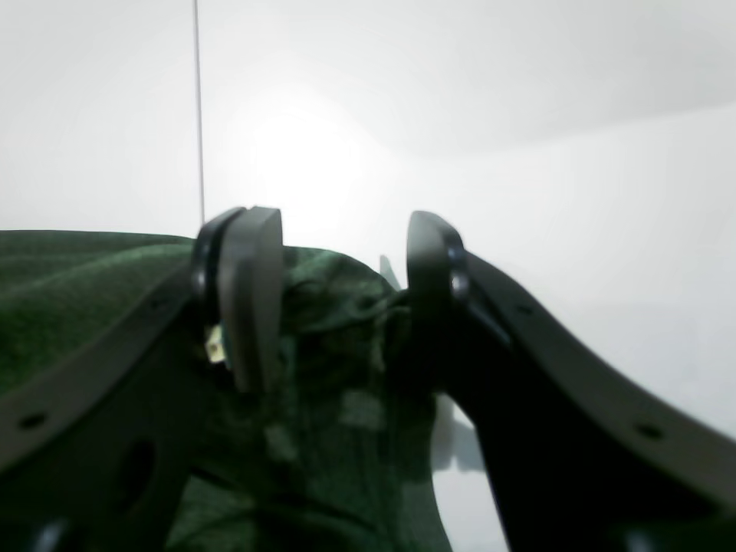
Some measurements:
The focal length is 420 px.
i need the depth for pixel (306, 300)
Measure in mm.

155

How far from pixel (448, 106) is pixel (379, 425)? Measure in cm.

13.6

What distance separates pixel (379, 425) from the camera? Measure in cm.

16.0

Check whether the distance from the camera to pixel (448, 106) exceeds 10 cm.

yes

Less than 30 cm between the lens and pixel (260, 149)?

yes

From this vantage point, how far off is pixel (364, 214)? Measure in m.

0.182

